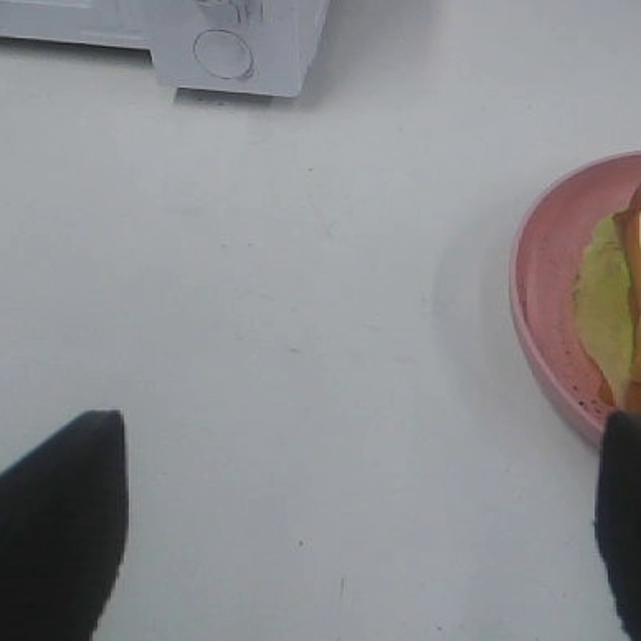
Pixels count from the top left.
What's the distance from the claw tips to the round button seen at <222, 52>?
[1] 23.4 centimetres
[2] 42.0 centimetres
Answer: [2]
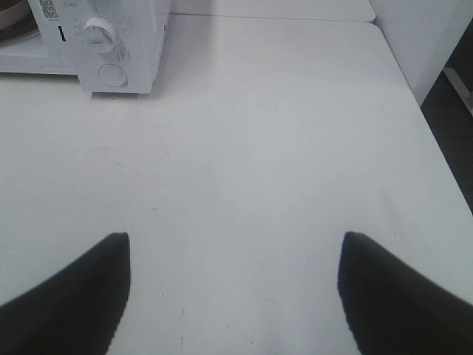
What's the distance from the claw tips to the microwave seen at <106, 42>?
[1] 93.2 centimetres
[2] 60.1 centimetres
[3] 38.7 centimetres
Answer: [3]
